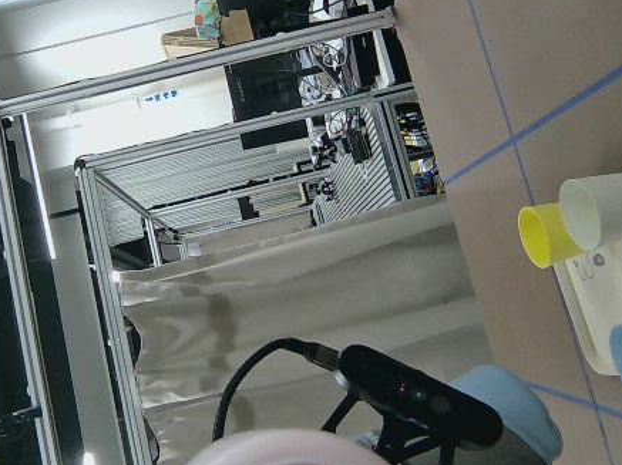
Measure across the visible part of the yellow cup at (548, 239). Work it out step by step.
Physical size ~ 7.2 cm
Opposite edges: (532, 206), (560, 262)
Apparent size = sqrt((560 - 532)**2 + (262 - 206)**2) = 63 px
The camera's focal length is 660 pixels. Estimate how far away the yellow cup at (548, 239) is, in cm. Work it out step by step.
Distance = focal length * physical size / apparent size = 660 * 7.2 / 63 = 75.4 cm
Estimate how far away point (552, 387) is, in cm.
106.3
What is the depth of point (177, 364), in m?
1.962
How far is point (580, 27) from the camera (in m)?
0.745
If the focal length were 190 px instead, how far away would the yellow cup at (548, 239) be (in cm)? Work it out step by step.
Distance = focal length * physical size / apparent size = 190 * 7.2 / 63 = 21.7 cm
